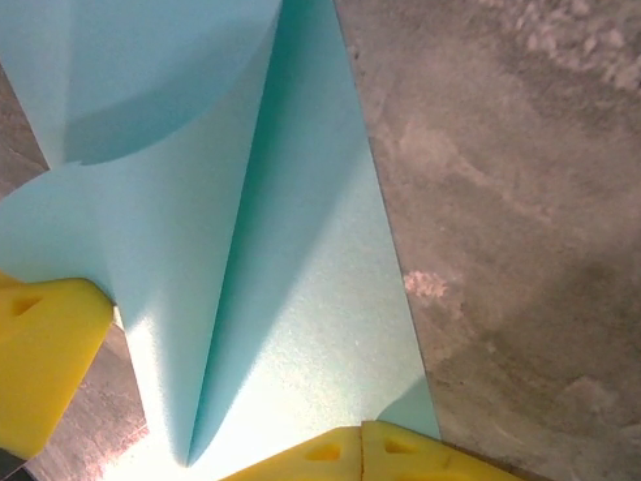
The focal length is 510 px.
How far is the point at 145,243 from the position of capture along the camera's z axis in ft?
0.318

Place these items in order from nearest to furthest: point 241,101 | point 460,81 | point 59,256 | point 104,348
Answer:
point 460,81 → point 241,101 → point 59,256 → point 104,348

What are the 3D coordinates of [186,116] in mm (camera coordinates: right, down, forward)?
(-25, -23, 97)

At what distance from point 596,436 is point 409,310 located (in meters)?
0.030

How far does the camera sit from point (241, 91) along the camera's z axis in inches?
3.11

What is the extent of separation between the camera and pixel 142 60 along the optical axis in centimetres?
10.0

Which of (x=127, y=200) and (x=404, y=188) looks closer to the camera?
(x=404, y=188)

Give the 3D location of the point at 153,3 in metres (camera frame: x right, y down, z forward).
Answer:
(-0.029, -0.041, 0.092)

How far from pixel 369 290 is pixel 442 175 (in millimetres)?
24

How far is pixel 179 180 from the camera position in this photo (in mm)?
87

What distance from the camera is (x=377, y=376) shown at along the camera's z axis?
0.085 metres

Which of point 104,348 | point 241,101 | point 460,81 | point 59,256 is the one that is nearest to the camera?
point 460,81

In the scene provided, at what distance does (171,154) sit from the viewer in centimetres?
8.6

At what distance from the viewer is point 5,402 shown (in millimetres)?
110

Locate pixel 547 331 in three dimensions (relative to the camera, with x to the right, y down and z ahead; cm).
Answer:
(2.8, 1.1, 6.1)

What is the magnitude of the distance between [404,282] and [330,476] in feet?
0.097

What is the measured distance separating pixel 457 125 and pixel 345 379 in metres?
0.051

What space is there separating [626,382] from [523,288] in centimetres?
1.6

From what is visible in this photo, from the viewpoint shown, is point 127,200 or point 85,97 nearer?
point 127,200

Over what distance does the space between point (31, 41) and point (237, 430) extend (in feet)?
0.354

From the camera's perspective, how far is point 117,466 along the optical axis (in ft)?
0.706

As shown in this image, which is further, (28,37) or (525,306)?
(28,37)

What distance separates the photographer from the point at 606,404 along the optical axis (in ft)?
0.192
